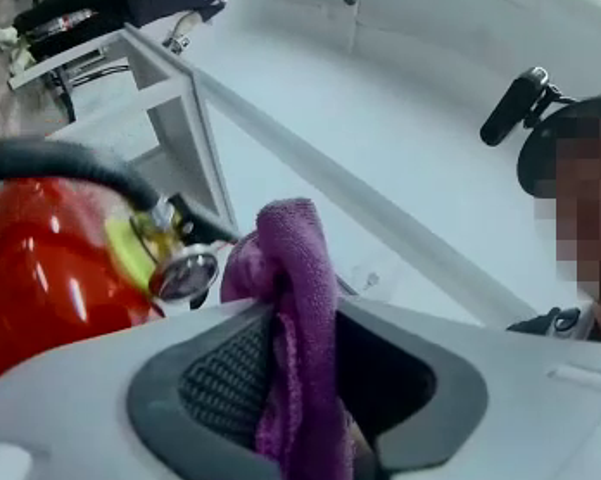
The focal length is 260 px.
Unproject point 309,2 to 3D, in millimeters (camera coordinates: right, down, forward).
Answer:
(129, -2877, 2353)

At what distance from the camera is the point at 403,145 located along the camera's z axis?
5.678 ft

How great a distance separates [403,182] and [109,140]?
95.20 inches

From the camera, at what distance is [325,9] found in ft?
7.528

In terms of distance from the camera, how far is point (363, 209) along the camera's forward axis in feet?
5.290

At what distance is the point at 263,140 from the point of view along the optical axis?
1910 mm

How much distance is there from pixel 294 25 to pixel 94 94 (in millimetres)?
2717

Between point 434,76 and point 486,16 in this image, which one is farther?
point 434,76

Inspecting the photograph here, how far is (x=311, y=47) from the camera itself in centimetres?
255.6

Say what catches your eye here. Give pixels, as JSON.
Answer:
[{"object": "cloth", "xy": [299, 375]}, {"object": "extinguisher", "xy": [0, 290]}]

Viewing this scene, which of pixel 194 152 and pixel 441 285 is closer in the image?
pixel 194 152

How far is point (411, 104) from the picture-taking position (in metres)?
2.012

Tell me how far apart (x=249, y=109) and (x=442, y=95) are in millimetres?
1902

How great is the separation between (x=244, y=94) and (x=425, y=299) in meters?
2.061

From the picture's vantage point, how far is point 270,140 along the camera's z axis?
191.1 cm

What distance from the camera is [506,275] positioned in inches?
49.02

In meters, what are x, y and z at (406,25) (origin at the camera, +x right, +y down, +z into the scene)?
(1.099, -2.079, 1.919)

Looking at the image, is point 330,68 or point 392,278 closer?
point 392,278
